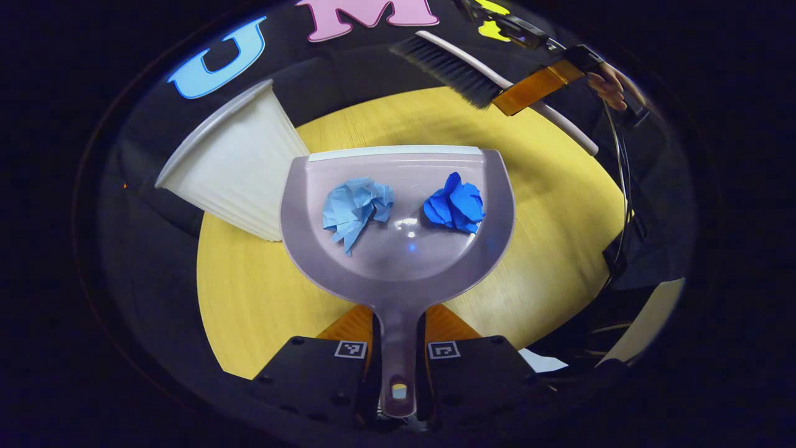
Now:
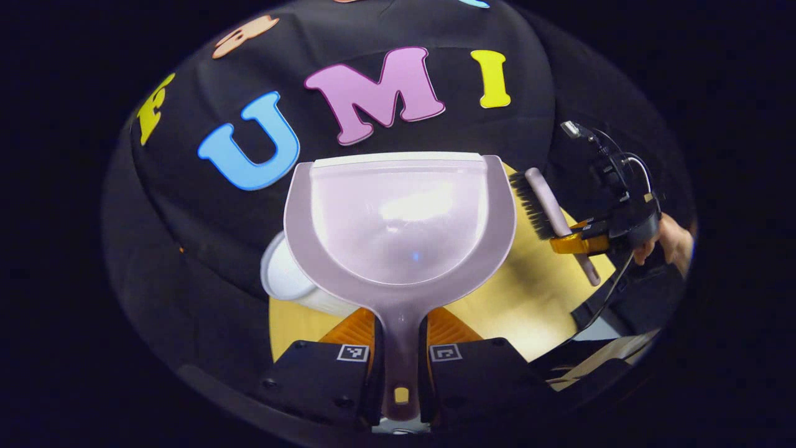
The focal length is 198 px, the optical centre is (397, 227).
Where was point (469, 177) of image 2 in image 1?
moved
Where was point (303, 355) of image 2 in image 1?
on the gripper
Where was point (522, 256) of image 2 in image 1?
[518, 161]
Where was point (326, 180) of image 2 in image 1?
moved
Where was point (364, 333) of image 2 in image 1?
on the gripper
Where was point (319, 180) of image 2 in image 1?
moved
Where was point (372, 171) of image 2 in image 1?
moved
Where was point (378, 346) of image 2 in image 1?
on the gripper
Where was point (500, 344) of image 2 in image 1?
on the gripper
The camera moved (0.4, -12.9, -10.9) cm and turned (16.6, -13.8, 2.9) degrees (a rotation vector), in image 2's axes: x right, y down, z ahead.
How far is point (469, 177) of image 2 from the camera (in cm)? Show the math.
In image 1: it moved, so can't triangulate
Depth ~ 15.2 cm
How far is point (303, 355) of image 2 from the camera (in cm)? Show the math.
In image 1: it moves with the camera, so can't triangulate
Depth ~ 6.1 cm
